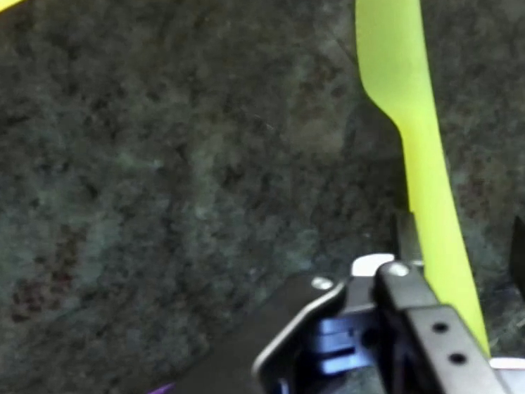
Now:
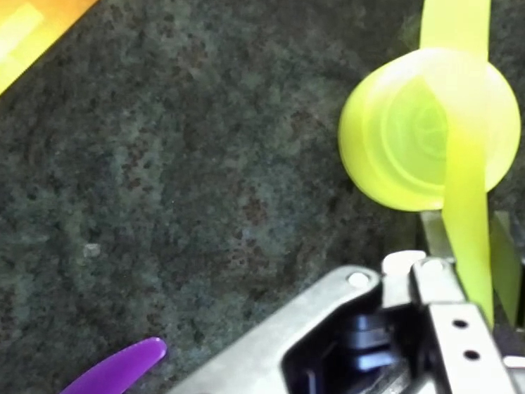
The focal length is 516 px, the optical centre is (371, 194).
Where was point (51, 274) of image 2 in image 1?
[150, 221]
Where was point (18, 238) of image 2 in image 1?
[115, 154]
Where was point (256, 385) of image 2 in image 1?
on the gripper
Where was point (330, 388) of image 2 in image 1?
on the gripper
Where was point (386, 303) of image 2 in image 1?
moved
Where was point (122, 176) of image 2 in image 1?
[297, 98]
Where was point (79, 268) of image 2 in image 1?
[197, 222]
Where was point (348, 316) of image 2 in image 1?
on the gripper
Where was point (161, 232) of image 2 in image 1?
[332, 195]
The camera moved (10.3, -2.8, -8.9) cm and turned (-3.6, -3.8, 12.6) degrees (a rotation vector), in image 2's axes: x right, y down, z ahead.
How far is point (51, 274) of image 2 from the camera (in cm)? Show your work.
Match in image 1: (150, 221)
Lens distortion: small
With the camera's turn undone = (150, 221) rotated by (3.6, 3.8, -12.6) degrees = (197, 231)
Disparity in x = 197 - 51 = 146 px
Pixels from centre = 197 - 371 = -174 px
Depth = (focal length * move right - pixels from centre * move ahead) / disparity = (516 * 10.3 - (-174) * (-8.9)) / 146 = (5314.8 - 1548.6) / 146 = 3766.2 / 146 = 25.8 cm
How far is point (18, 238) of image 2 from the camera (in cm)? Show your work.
Match in image 1: (115, 154)
Lens distortion: small
With the camera's turn undone = (115, 154) rotated by (3.6, 3.8, -12.6) degrees = (149, 175)
Disparity in x = 149 - 18 = 131 px
Pixels from centre = 149 - 371 = -222 px
Depth = (focal length * move right - pixels from centre * move ahead) / disparity = (516 * 10.3 - (-222) * (-8.9)) / 131 = (5314.8 - 1975.8) / 131 = 3339 / 131 = 25.5 cm
